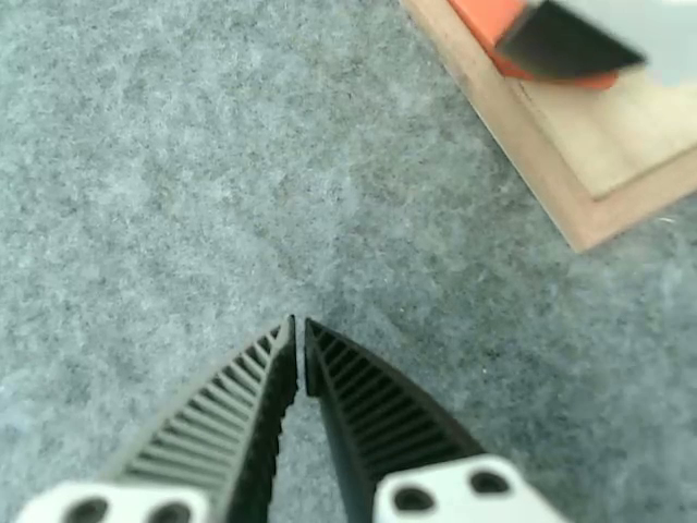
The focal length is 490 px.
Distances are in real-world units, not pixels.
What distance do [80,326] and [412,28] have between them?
0.16 meters

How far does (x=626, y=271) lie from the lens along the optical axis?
164 mm

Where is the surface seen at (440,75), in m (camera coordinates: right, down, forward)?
(0.037, -0.065, 0.180)

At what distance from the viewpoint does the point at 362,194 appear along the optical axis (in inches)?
6.96

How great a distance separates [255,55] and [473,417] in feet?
0.50

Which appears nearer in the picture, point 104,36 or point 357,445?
point 357,445

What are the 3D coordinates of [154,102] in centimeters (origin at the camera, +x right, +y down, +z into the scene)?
(-7.0, -5.8, 19.0)

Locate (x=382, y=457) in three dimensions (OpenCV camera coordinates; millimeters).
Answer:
(8, 35, 86)

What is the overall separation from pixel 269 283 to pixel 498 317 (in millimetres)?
79

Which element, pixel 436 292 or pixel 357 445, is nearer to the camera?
pixel 357 445

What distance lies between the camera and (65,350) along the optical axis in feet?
0.59

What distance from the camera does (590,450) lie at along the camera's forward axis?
0.16m

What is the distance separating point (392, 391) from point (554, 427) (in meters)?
0.09

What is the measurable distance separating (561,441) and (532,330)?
0.04 meters

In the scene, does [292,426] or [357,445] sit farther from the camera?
[292,426]

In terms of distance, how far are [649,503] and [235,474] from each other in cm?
14.4

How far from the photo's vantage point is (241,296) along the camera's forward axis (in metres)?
0.18

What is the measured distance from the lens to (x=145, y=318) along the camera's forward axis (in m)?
0.18

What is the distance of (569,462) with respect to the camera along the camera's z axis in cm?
15.9

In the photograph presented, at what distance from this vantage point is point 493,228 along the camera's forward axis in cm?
17.0

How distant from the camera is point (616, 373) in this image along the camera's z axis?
6.33 inches
